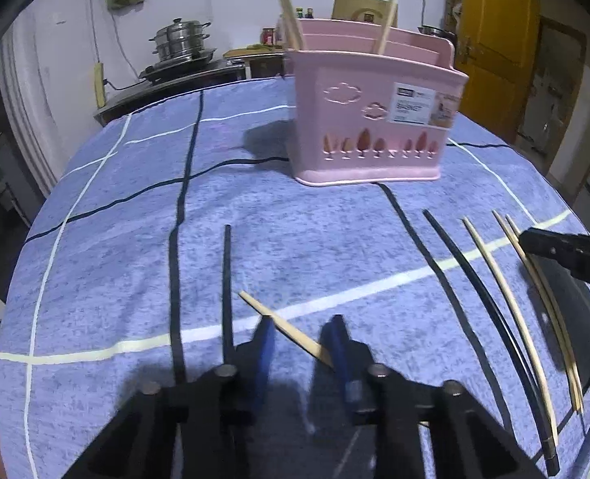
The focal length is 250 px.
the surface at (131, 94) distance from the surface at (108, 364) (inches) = 48
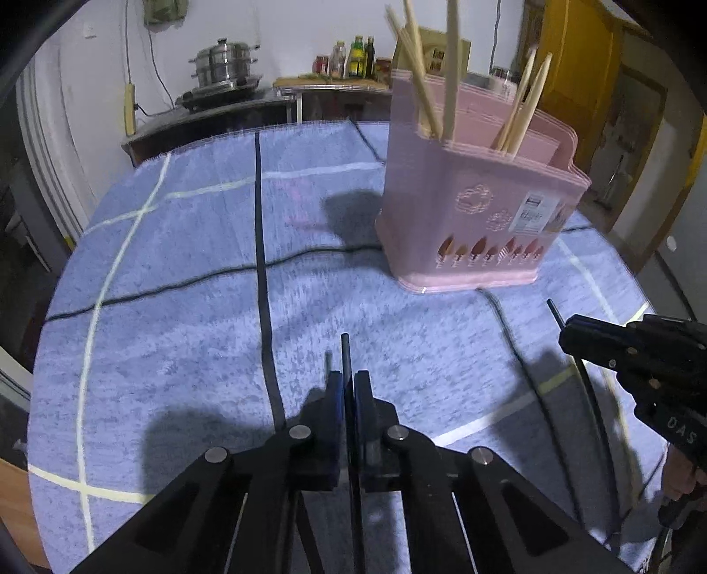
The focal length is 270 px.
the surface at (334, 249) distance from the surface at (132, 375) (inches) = 7
